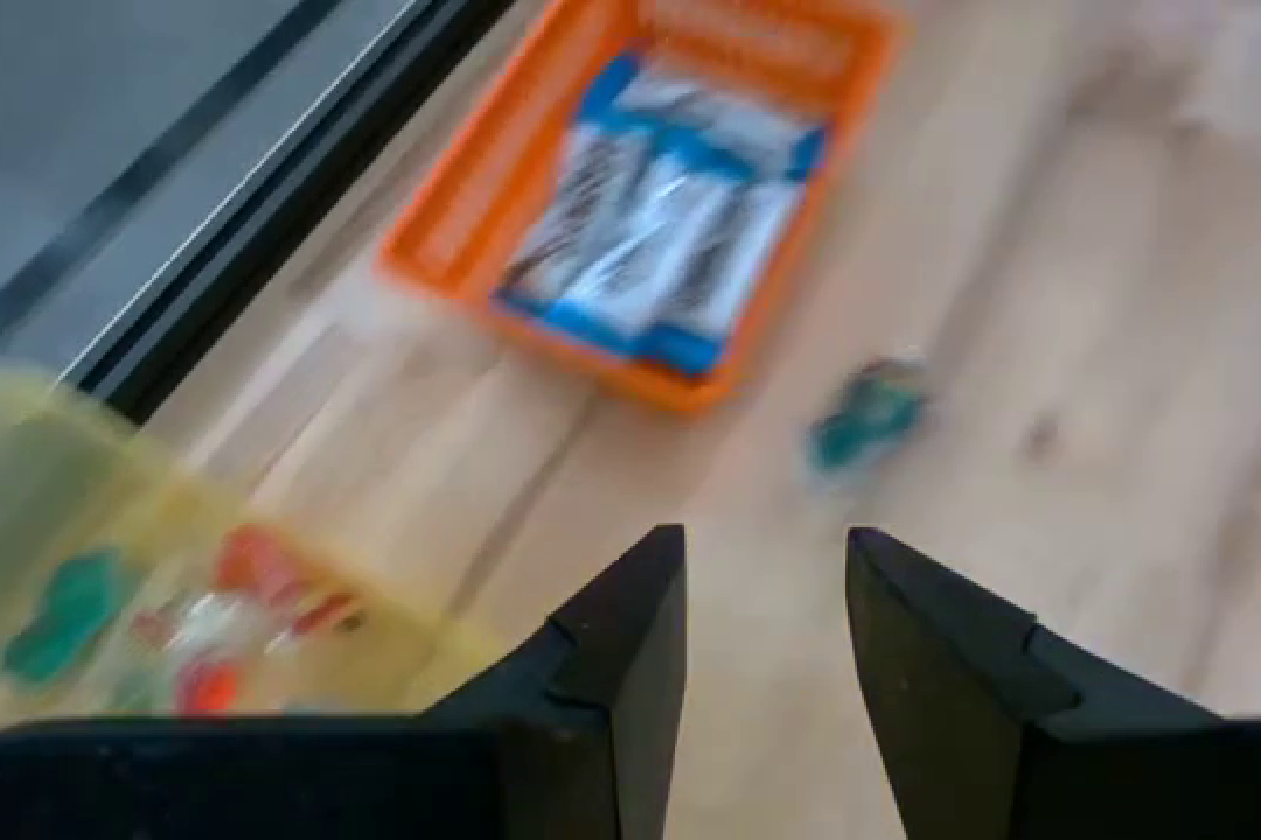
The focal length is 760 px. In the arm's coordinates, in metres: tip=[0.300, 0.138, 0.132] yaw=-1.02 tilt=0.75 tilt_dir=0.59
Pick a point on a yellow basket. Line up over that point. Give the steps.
Yellow basket: pixel (87, 582)
Spot straight below the gripper: (751, 658)
Offset right in the image ≈ -0.217 m
Offset up in the image ≈ 0.023 m
Image right, in the arm's axes = (cos(yaw), sin(yaw)) = (cos(-1.02), sin(-1.02)) = (0.523, -0.852)
Image up, in the arm's axes = (-sin(yaw), cos(yaw)) = (0.852, 0.523)
Move = offset right · image right + offset up · image up = -0.217 · (0.523, -0.852) + 0.023 · (0.852, 0.523) = (-0.094, 0.197) m
Goal = tip + move = (0.300, 0.138) + (-0.094, 0.197) = (0.206, 0.335) m
Length of the move = √((-0.094)² + 0.197²) = 0.218 m
Already lined up (within 0.02 m)? 0.218 ≥ 0.02, so no
